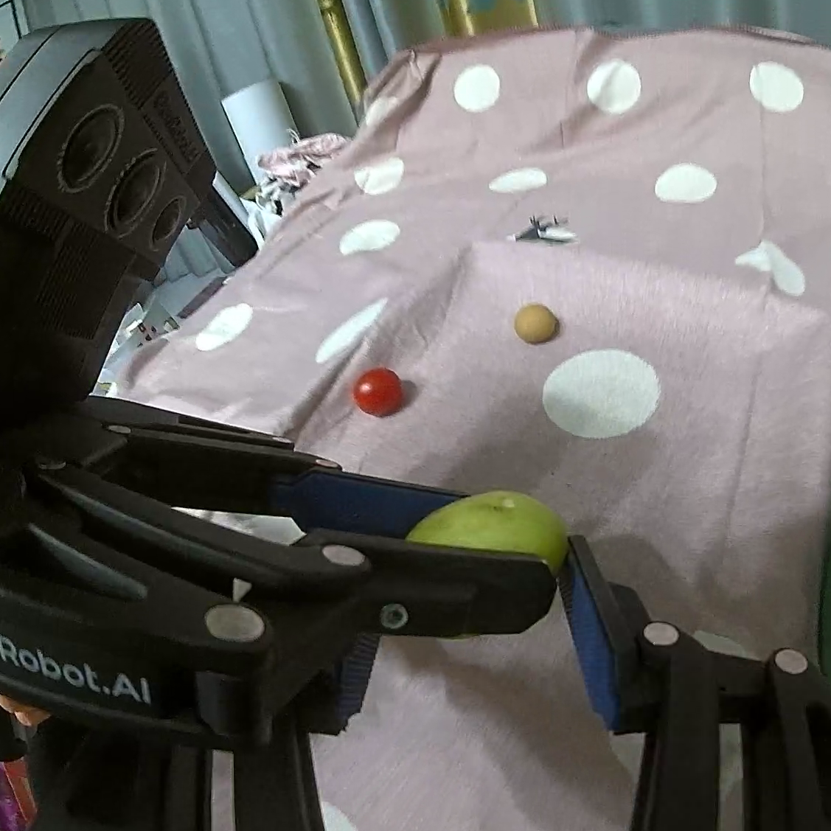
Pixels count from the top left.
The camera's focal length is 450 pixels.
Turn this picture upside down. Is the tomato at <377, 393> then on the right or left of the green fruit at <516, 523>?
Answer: right
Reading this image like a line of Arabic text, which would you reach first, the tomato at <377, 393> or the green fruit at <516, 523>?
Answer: the green fruit
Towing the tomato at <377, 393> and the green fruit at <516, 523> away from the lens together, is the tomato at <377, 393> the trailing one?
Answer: no
